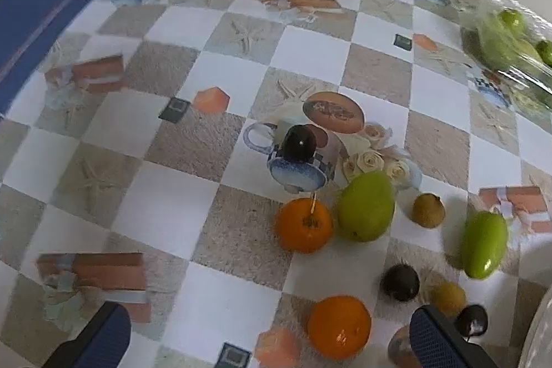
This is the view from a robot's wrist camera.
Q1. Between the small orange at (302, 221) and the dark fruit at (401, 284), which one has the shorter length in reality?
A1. The dark fruit.

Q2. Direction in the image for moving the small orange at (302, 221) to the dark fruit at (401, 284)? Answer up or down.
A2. Down.

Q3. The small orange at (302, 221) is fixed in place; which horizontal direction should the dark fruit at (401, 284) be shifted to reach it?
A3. Left.

